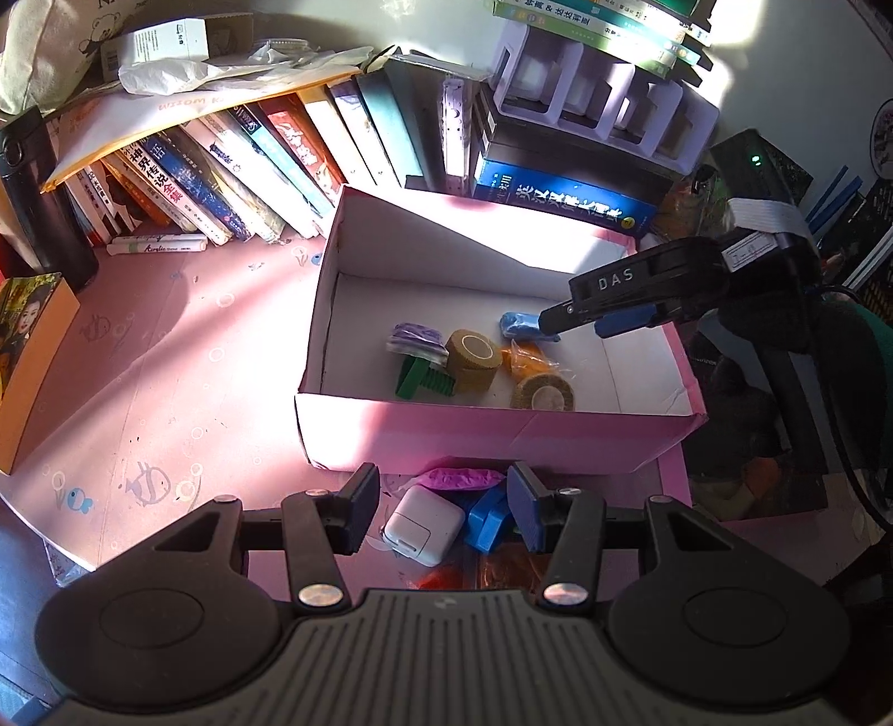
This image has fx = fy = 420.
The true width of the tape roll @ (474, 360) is five centimetres.
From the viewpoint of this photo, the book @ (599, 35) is twenty-nine centimetres away.
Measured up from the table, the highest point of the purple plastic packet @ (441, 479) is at four centimetres.
